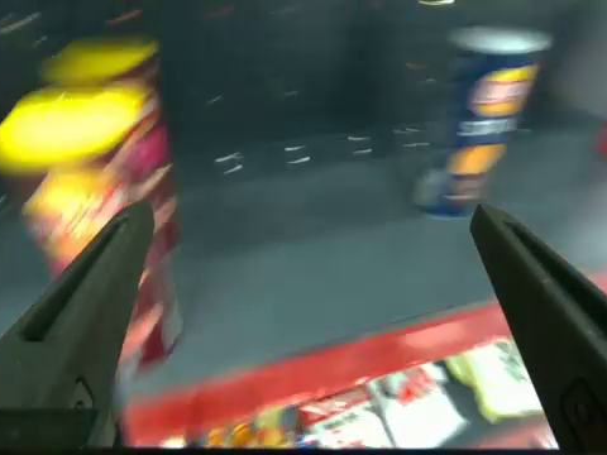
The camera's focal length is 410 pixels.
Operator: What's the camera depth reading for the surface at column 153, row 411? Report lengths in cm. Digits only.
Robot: 31.2
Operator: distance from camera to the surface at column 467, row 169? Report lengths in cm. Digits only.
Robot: 48.2
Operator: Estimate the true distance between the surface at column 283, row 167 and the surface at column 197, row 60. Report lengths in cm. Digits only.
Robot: 18.7
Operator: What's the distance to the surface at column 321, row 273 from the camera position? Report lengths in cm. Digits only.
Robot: 43.1
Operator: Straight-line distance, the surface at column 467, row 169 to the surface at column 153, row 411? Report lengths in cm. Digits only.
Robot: 40.4
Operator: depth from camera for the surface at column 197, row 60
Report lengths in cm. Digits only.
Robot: 47.7
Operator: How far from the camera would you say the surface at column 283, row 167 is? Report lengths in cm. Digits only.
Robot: 59.7
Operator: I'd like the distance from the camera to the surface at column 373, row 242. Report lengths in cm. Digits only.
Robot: 47.8
